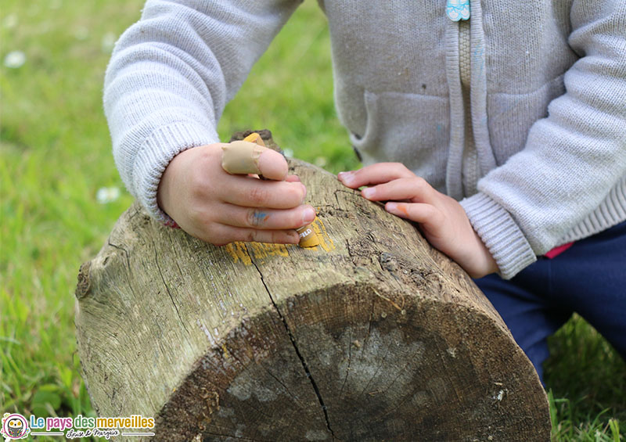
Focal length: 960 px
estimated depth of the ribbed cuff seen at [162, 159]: 0.612 m
